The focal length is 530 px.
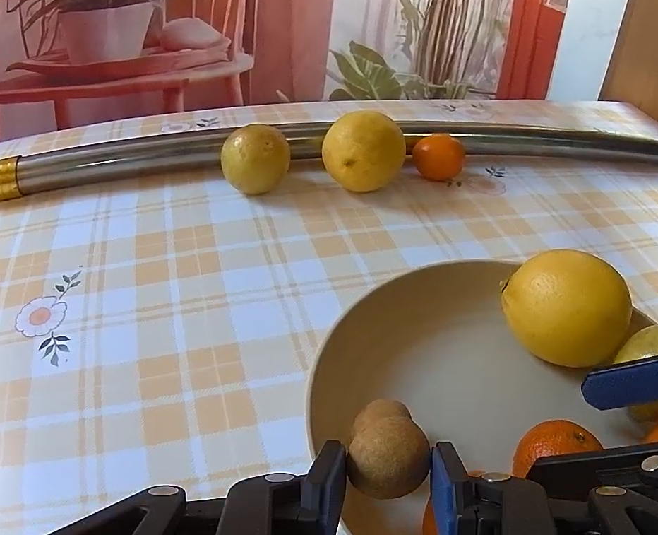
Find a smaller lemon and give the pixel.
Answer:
(653, 346)

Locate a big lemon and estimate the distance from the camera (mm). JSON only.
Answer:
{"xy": [568, 307], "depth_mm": 216}

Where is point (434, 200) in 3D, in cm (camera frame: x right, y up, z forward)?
(7.3, 4.8, 36.7)

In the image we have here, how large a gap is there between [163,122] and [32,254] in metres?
0.21

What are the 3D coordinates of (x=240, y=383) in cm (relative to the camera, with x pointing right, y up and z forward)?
(-4.0, -5.1, 23.0)

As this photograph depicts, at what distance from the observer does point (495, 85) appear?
2.680 feet

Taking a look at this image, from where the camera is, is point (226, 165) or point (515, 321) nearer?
point (515, 321)

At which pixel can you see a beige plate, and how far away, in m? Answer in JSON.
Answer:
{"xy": [339, 346], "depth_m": 0.217}

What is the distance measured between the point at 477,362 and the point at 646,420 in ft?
0.29

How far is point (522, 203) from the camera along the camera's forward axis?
0.38m

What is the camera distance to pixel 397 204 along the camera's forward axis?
358 mm

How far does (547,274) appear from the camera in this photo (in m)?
0.23

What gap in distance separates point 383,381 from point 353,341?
22 millimetres

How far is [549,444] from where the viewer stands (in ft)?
0.54

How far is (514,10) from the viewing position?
739 mm

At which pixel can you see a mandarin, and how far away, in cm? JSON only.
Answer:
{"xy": [439, 157], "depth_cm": 37.6}

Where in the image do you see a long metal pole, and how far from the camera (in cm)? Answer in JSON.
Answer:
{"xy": [113, 159], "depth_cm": 35.3}

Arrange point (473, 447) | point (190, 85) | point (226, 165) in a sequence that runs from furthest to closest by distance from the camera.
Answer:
point (190, 85) > point (226, 165) > point (473, 447)

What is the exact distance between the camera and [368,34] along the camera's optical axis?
0.75 metres

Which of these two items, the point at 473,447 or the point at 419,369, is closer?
the point at 473,447

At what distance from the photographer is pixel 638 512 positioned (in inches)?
3.00

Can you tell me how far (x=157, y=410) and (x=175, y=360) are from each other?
29mm
